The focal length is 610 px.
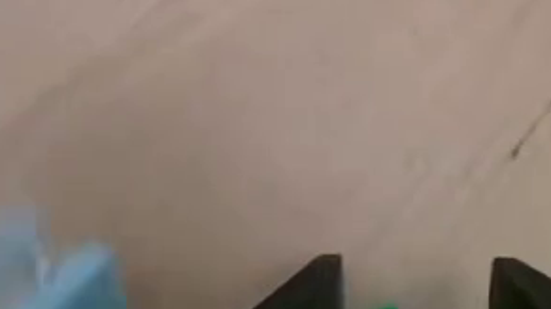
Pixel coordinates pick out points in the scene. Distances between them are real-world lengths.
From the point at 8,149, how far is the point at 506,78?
90 millimetres

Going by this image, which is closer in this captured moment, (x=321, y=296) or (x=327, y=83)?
(x=321, y=296)

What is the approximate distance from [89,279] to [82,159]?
0.062 ft

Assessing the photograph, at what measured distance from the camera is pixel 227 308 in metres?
0.10

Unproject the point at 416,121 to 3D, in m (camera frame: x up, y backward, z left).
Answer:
(0.006, -0.113, -0.027)

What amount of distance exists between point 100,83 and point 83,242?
0.03 meters

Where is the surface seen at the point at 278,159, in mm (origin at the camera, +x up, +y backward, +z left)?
(-1, -107, -1)

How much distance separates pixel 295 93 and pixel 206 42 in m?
0.02

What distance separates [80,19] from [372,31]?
50mm

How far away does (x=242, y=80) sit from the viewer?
10.8 centimetres

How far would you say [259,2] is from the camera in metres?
0.11

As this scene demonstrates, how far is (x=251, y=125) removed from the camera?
10.7 cm

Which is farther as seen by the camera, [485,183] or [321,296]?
[485,183]

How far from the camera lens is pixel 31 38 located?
10.1 cm

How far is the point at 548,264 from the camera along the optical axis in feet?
0.38

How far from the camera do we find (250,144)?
10.6 centimetres

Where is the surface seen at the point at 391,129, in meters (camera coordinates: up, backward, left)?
(0.005, -0.112, -0.022)

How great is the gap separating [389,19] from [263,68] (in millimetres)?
26

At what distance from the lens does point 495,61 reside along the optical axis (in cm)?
11.8

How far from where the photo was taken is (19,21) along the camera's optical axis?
0.10 m
